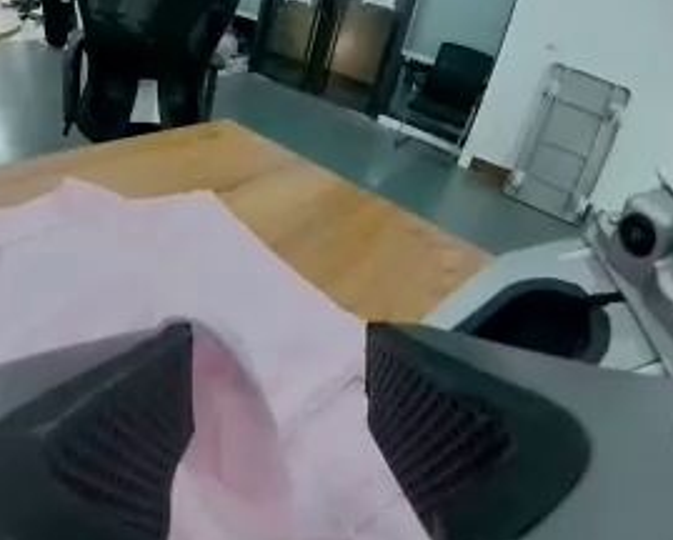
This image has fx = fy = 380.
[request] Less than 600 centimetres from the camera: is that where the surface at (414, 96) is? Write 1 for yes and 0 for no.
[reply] 1
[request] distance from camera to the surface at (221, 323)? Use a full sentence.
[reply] The camera sees the surface at (221, 323) at a depth of 29.3 centimetres.
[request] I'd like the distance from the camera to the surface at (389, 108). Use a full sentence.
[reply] Relative to the camera, the surface at (389, 108) sits at a depth of 357.7 centimetres.
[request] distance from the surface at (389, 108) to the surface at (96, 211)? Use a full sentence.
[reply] The direct distance between the surface at (389, 108) and the surface at (96, 211) works out to 368.6 centimetres.
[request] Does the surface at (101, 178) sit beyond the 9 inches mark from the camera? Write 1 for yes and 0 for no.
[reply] 1
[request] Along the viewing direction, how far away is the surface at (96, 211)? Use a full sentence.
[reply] From where the picture was taken, the surface at (96, 211) is about 32.5 centimetres away.
